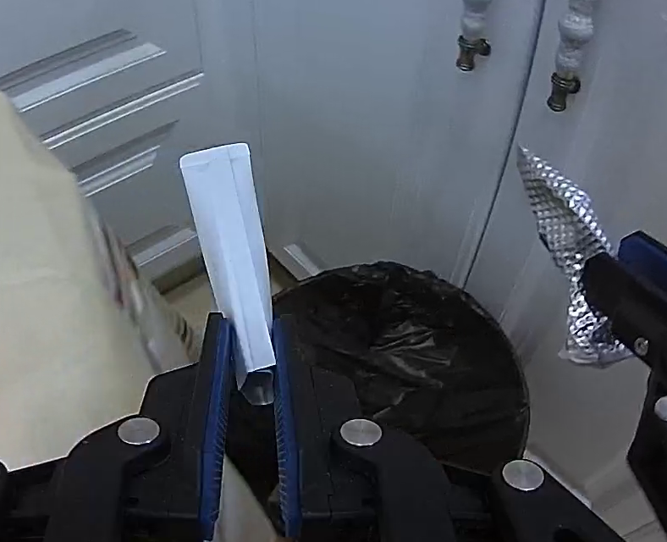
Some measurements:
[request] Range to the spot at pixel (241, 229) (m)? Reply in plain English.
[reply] The spot at pixel (241, 229) lies at roughly 0.136 metres from the camera.
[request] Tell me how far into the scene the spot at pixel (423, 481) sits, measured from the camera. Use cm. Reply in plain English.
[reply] The camera sees the spot at pixel (423, 481) at a depth of 7.3 centimetres.
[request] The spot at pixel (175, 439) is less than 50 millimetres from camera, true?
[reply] no
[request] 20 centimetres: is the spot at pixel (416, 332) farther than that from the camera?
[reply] yes
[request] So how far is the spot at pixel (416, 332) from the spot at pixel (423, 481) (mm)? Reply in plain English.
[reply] The straight-line distance between the spot at pixel (416, 332) and the spot at pixel (423, 481) is 462 millimetres.
